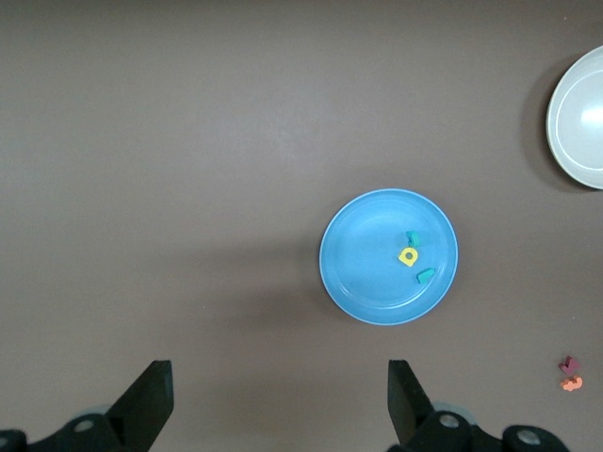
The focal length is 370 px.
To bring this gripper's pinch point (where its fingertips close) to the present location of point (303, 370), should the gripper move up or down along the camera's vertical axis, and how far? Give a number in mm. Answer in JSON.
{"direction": "down", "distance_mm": 153}

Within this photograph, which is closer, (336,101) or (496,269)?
(336,101)

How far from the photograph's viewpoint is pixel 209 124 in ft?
1.659

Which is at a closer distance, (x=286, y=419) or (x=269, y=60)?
(x=269, y=60)

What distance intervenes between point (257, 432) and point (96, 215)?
16.16 inches

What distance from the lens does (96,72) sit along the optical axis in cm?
49.2

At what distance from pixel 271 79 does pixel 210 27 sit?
10.6 cm

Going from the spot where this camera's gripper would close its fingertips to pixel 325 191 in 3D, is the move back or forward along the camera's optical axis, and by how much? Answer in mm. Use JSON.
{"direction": "forward", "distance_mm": 358}

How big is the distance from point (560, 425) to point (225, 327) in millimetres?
557

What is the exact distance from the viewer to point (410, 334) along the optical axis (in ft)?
1.823

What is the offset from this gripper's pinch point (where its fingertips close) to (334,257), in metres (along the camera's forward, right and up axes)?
(0.361, 0.053, 0.023)

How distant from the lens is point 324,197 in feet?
1.719

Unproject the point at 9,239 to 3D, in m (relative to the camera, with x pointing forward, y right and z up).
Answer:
(0.519, -0.423, -0.014)

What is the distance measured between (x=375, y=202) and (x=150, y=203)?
320mm

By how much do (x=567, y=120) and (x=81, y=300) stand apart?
0.747 m

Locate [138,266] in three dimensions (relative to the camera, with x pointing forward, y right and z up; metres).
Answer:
(0.530, -0.241, -0.052)

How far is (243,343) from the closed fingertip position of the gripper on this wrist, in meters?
0.409

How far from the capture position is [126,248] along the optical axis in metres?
0.526

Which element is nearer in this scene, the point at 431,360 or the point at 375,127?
the point at 375,127

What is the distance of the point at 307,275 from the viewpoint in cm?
53.9

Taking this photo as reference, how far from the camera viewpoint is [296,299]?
0.543 m

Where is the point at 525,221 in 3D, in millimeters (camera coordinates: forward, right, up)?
(537, 327, 12)

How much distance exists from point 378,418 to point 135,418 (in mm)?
541

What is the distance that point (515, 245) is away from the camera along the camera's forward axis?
1.776 ft

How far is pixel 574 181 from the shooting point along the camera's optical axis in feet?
1.742
